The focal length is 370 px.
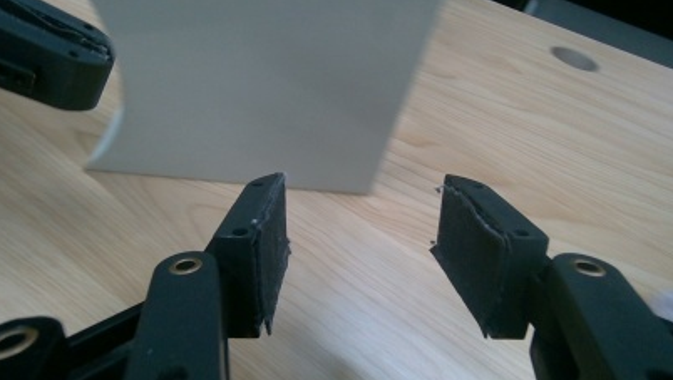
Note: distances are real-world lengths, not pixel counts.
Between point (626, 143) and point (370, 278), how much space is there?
25.1cm

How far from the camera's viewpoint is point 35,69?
117mm

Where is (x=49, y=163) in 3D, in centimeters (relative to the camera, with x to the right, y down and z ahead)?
(-13.2, -1.2, 16.5)

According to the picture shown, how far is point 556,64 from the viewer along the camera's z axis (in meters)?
0.355

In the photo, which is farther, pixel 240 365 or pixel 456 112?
pixel 456 112

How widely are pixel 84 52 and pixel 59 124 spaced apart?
0.081m

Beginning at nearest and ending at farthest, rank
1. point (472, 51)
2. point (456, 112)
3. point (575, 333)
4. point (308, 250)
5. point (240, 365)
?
point (575, 333) → point (240, 365) → point (308, 250) → point (456, 112) → point (472, 51)

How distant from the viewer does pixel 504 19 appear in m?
0.415

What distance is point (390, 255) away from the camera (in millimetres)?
167

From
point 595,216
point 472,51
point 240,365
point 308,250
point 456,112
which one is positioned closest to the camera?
point 240,365

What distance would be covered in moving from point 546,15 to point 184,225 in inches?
72.32

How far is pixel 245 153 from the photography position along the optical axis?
16.8cm

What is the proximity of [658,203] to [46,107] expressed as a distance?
0.365 m

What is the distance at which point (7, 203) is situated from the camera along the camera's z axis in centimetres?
14.8

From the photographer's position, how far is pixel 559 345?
0.213ft

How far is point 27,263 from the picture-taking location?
0.134 m

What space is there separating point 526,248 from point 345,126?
10.5 cm

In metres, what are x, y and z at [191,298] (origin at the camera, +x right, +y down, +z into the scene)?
(-0.024, 0.018, 0.060)

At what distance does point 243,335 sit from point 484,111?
0.247 metres

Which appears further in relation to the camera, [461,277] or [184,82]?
[184,82]

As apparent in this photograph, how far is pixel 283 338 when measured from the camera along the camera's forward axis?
13.3 cm

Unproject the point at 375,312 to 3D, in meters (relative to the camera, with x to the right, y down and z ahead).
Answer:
(0.016, 0.049, 0.147)

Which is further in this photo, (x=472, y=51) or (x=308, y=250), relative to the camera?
(x=472, y=51)
